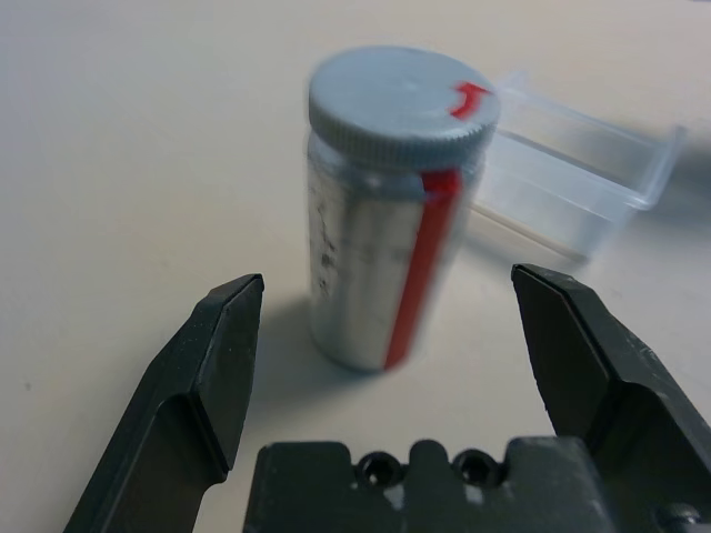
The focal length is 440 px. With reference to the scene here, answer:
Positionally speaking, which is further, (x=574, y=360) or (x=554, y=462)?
(x=574, y=360)

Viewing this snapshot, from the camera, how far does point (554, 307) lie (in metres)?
0.101

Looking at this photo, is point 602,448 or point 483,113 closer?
point 602,448

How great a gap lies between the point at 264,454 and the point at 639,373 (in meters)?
0.066

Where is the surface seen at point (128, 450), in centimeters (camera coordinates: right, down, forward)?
(-3.5, 2.8, 6.8)

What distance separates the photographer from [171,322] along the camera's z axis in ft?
0.622

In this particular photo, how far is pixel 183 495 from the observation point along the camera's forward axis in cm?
7.9

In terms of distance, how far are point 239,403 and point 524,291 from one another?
7.6 cm

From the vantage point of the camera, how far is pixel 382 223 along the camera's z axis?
0.124m

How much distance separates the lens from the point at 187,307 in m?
0.196

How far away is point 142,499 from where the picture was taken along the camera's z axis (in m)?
0.067

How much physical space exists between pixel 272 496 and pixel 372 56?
0.117 meters

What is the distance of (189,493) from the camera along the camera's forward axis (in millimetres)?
81

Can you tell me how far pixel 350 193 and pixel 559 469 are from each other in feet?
0.269

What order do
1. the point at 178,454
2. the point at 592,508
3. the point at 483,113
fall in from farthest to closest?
the point at 483,113
the point at 178,454
the point at 592,508

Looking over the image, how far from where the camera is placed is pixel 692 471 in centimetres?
6.6

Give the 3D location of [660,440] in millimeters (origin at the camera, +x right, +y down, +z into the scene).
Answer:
(50, 28, 72)

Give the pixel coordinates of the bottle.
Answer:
(383, 277)
